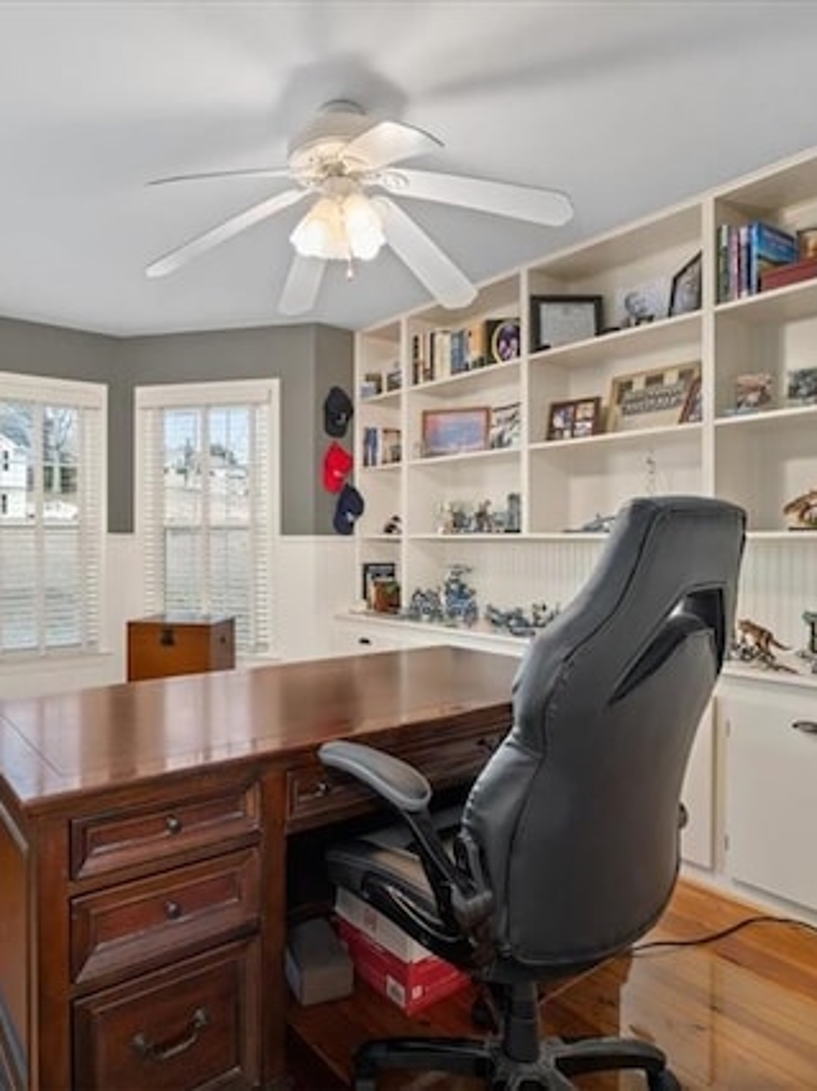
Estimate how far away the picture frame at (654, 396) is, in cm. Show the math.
Edges: (607, 402), (701, 391)
Physical span ≈ 39.2 cm
Span in the image = √((701 − 607)² + (402 − 391)²) = 95 px
Focal length ≈ 730 px
Distance from the camera = focal length × physical span / span in the image = 730 × 39.2 / 95 = 301.2 cm
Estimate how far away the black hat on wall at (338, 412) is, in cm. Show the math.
Edges: (337, 385), (337, 439)
Physical span ≈ 31.7 cm
Span in the image = 439 − 385 = 54 px
Distance from the camera = focal length × physical span / span in the image = 730 × 31.7 / 54 = 428.5 cm
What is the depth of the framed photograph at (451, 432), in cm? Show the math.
Edges: (420, 434), (489, 429)
Physical span ≈ 37.6 cm
Span in the image = √((489 − 420)² + (434 − 429)²) = 69 px
Distance from the camera = focal length × physical span / span in the image = 730 × 37.6 / 69 = 397.8 cm
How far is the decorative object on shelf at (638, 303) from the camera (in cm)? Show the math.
Edges: (615, 308), (666, 307)
Physical span ≈ 22.1 cm
Span in the image = √((666 − 615)² + (308 − 307)²) = 51 px
Distance from the camera = focal length × physical span / span in the image = 730 × 22.1 / 51 = 316.3 cm
